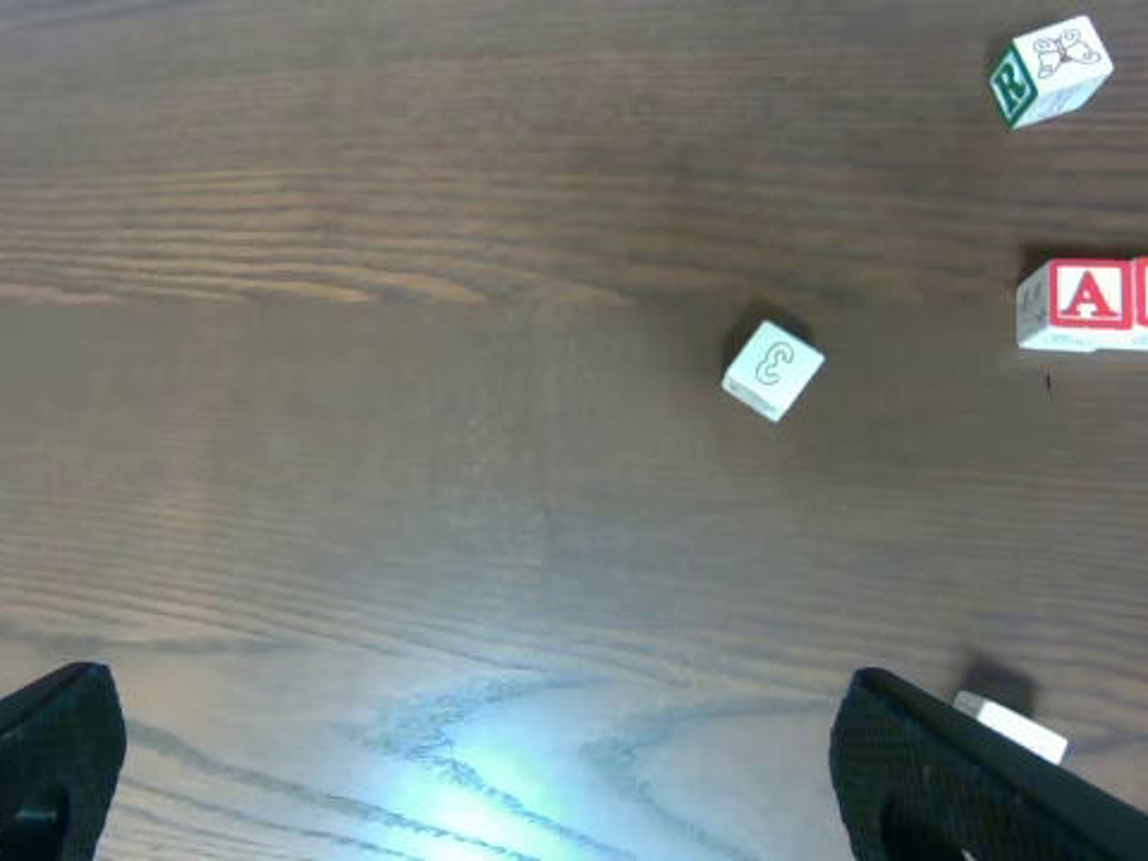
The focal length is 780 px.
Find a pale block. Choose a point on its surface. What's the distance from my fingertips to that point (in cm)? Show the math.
Where the fingertips would meet: pixel (461, 706), depth ≈ 9.5 cm
Pale block: pixel (1077, 290), depth ≈ 31.4 cm
Ahead = object depth - fingertip depth = 31.4 - 9.5 = 21.9 cm
Right of the fingertips ≈ 24.9 cm
Down from the fingertips ≈ -9.1 cm
Total distance = √(ahead² + right² + down²) = √(21.9² + 24.9² + (-9.1)²) = 34.4 cm
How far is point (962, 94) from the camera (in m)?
0.368
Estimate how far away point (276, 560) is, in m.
0.401
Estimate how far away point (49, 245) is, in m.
0.471
